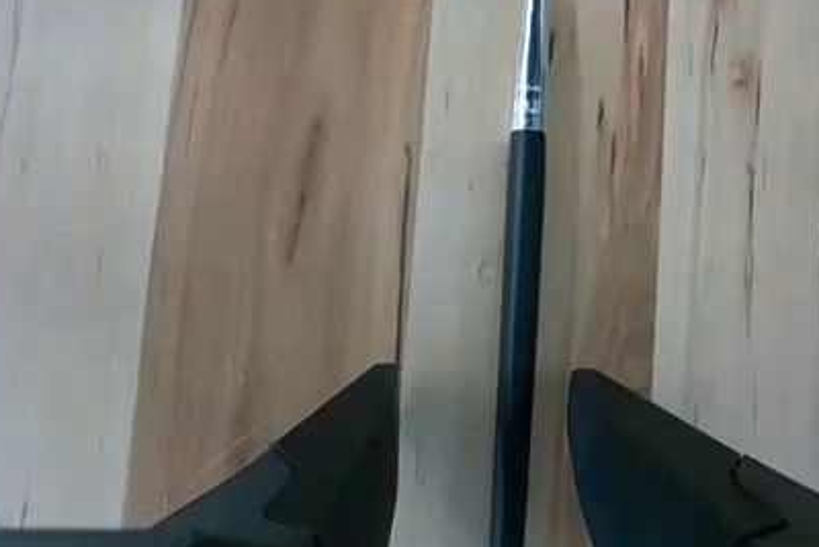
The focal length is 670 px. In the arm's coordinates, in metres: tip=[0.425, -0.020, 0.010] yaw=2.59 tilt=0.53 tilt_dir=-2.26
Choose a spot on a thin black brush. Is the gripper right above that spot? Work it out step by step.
Thin black brush: at (512, 302)
Where the gripper would land: (497, 401)
Offset right in the image: about 0.003 m
Offset up in the image: about 0.017 m
Image right, in the arm's axes = (cos(yaw), sin(yaw)) = (cos(2.59), sin(2.59)) = (-0.852, 0.524)
Image up, in the arm's axes = (-sin(yaw), cos(yaw)) = (-0.524, -0.852)
Move = offset right * image right + offset up * image up = 0.003 * (-0.852, 0.524) + 0.017 * (-0.524, -0.852) = (-0.011, -0.013) m
New position = tip + move = (0.425, -0.020) + (-0.011, -0.013) = (0.414, -0.033) m
Distance to move = sqrt((-0.011)^2 + (-0.013)^2) = 0.017 m
Lined up (within 0.02 m)? 0.017 < 0.02, so yes
